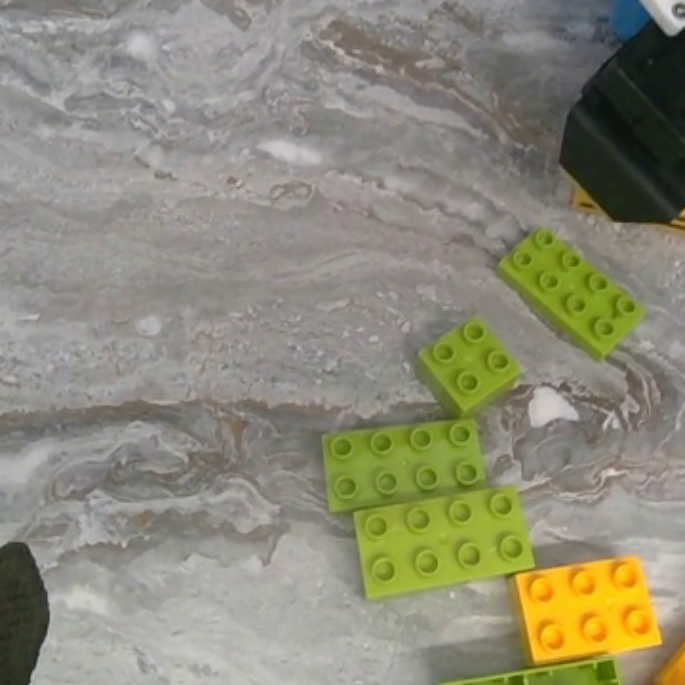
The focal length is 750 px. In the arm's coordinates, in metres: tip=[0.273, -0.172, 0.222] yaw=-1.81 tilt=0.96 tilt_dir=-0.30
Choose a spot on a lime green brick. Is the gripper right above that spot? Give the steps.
Lime green brick: pixel (562, 286)
Where the gripper would land: (358, 683)
Error right in the image: about 0.091 m
Error up in the image: about 0.164 m
Image right, in the arm's axes = (cos(yaw), sin(yaw)) = (cos(-1.81), sin(-1.81)) = (-0.237, -0.972)
Image up, in the arm's axes = (-sin(yaw), cos(yaw)) = (0.972, -0.237)
Move = error right * image right + error up * image up = 0.091 * (-0.237, -0.972) + 0.164 * (0.972, -0.237) = (0.138, -0.127) m
New position = tip + move = (0.273, -0.172) + (0.138, -0.127) = (0.411, -0.299) m
Distance to move = sqrt(0.138^2 + (-0.127)^2) = 0.188 m
Lined up (within 0.02 m)? 0.188 >= 0.02, so no
